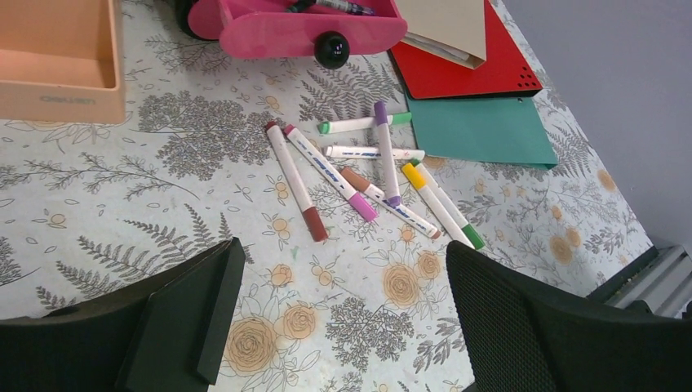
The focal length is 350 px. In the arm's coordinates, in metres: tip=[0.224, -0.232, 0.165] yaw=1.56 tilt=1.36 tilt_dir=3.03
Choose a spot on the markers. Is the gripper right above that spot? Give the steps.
Markers: at (328, 173)
Where the gripper would land: (260, 303)
Error right in the image ≈ 0.050 m
Error up in the image ≈ 0.125 m
Image right, in the arm's axes = (cos(yaw), sin(yaw)) = (cos(1.56), sin(1.56)) = (0.011, 1.000)
Image up, in the arm's axes = (-sin(yaw), cos(yaw)) = (-1.000, 0.011)
Move = error right · image right + error up · image up = 0.050 · (0.011, 1.000) + 0.125 · (-1.000, 0.011) = (-0.124, 0.051) m
New position = tip + move = (0.224, -0.232) + (-0.124, 0.051) = (0.100, -0.181) m
Distance to move = √((-0.124)² + 0.051²) = 0.134 m
Lined up (within 0.02 m)? 0.134 ≥ 0.02, so no
